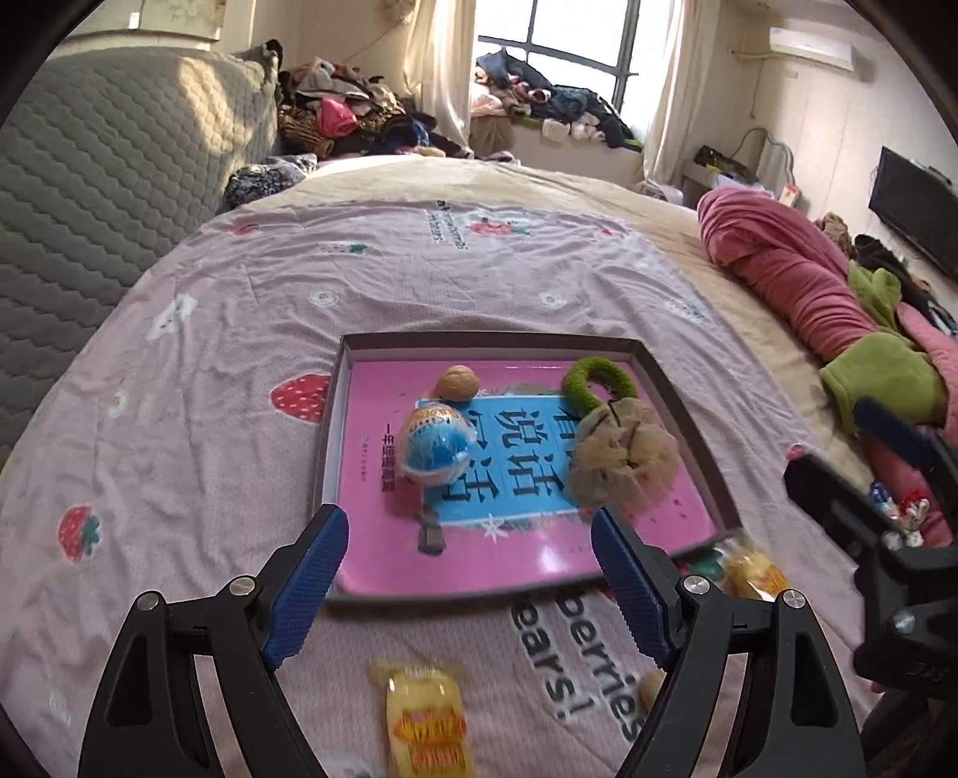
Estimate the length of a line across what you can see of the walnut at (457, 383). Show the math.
Real size ~ 3.5 cm
Edge pixels: (438, 377), (478, 391)
Size in pixels = sqrt((478 - 438)**2 + (391 - 377)**2) = 42 px
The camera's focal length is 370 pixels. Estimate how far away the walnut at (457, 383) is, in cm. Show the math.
Depth = focal length * real size / size in pixels = 370 * 3.5 / 42 = 30.8 cm
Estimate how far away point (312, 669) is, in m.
0.158
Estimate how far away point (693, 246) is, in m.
0.818
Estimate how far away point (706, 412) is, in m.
0.339
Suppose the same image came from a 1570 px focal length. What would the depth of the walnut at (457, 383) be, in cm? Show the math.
Depth = focal length * real size / size in pixels = 1570 * 3.5 / 42 = 130.8 cm
